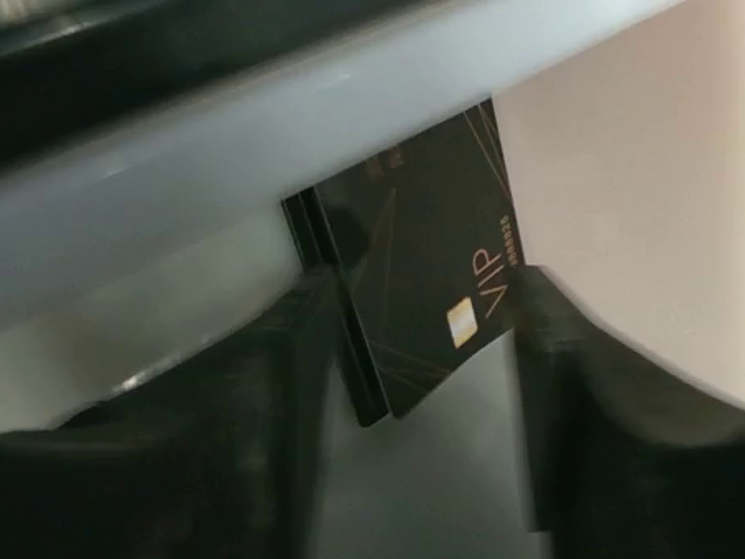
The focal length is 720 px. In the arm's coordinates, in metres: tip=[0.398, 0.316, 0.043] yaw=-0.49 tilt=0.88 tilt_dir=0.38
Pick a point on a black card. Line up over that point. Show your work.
Black card: at (415, 207)
Going straight down, the gripper lands at: (383, 256)
Error right in the picture ~ 0.009 m
Error up in the picture ~ 0.011 m
Picture right, in the arm's axes = (cos(yaw), sin(yaw)) = (cos(-0.49), sin(-0.49)) = (0.882, -0.471)
Picture up, in the arm's axes = (-sin(yaw), cos(yaw)) = (0.471, 0.882)
Move = error right * picture right + error up * picture up = 0.009 * (0.882, -0.471) + 0.011 * (0.471, 0.882) = (0.013, 0.005) m
Target = tip + move = (0.398, 0.316) + (0.013, 0.005) = (0.411, 0.321) m
Length of the move = sqrt(0.013**2 + 0.005**2) = 0.014 m
Lined up before moving (within 0.02 m)? 0.014 < 0.02, so yes
